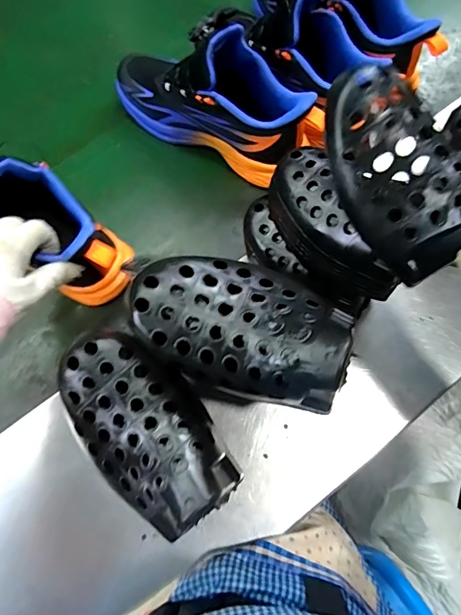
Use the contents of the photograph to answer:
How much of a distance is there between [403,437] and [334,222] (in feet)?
1.204

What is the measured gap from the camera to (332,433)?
1.381 feet

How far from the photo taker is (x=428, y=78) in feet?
1.874

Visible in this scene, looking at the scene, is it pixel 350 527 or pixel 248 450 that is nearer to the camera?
pixel 248 450

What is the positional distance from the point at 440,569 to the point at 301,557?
0.974 feet

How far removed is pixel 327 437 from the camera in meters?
0.421

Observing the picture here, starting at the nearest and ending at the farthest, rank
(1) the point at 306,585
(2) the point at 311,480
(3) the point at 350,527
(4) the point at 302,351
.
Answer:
(4) the point at 302,351
(1) the point at 306,585
(2) the point at 311,480
(3) the point at 350,527

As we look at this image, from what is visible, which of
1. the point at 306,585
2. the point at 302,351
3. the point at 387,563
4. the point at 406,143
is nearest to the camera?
the point at 302,351

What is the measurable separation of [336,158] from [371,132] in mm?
26

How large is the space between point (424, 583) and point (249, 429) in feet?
1.220

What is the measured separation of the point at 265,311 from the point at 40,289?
206 mm

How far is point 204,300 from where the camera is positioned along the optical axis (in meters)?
0.269

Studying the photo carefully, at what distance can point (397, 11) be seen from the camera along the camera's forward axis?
0.483m

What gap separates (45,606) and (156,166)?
18.61 inches

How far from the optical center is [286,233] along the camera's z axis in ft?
1.248

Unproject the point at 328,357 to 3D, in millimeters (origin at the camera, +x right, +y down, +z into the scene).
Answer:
(52, 26, 232)

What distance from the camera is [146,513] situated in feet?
0.921

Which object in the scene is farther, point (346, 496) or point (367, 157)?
point (346, 496)

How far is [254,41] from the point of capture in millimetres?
495

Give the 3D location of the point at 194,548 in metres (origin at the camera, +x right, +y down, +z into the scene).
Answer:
(-0.032, 0.217, 0.391)

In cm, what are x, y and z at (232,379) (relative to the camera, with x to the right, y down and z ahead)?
(0.1, 4.3, 26.2)

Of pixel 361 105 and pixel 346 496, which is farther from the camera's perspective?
pixel 346 496

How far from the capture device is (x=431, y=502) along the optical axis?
62.9 centimetres
